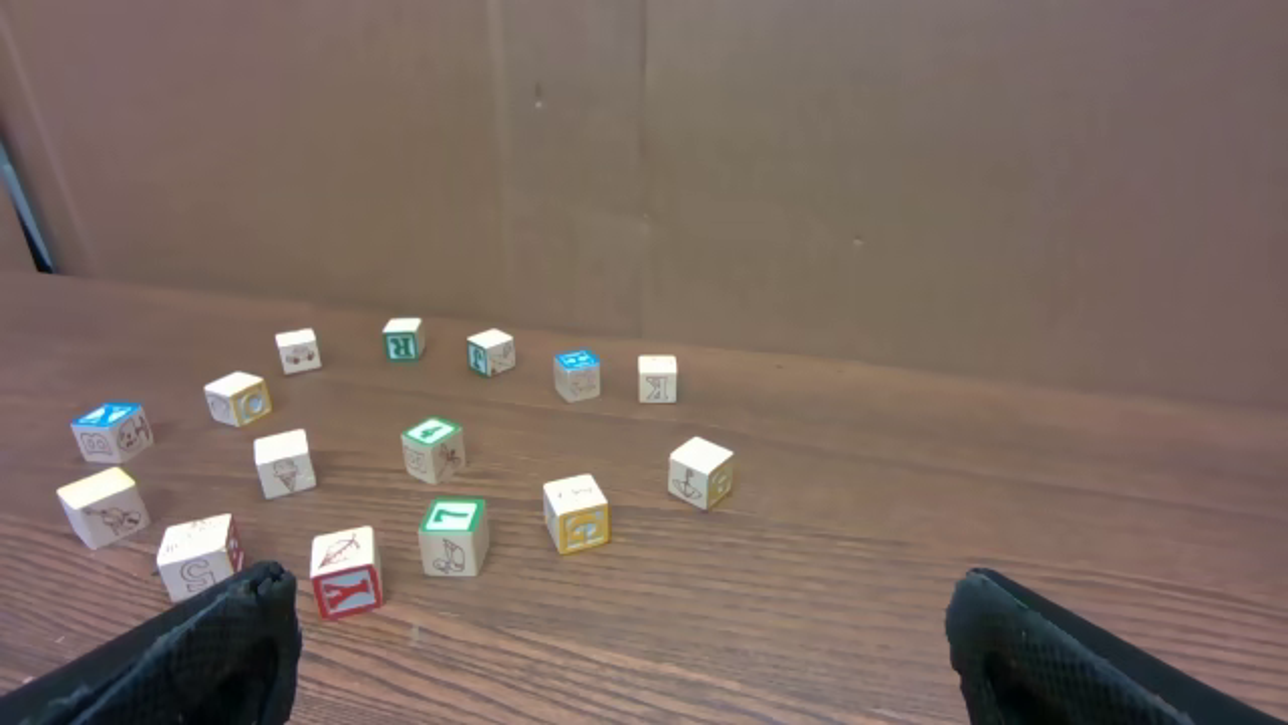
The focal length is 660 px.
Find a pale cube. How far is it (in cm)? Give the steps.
Position in the image: (453, 526)
Endpoints: (453, 498), (453, 574)
Apparent size = 574 - 498 = 76 px
Physical size ≈ 4.0 cm
Distance from the camera = focal length * physical size / apparent size = 660 * 4.0 / 76 = 34.7 cm
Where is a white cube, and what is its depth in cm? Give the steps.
Position in the image: (101, 500)
Endpoints: (91, 476), (117, 539)
Apparent size = sqrt((117 - 91)^2 + (539 - 476)^2) = 68 px
Physical size ≈ 4.0 cm
Distance from the camera = focal length * physical size / apparent size = 660 * 4.0 / 68 = 38.8 cm
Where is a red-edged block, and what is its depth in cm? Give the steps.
Position in the image: (347, 587)
Endpoints: (338, 531), (353, 613)
Apparent size = sqrt((353 - 338)^2 + (613 - 531)^2) = 83 px
Physical size ≈ 4.1 cm
Distance from the camera = focal length * physical size / apparent size = 660 * 4.1 / 83 = 32.6 cm
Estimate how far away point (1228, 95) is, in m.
0.449
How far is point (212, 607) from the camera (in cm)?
7.4
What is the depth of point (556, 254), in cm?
64.2
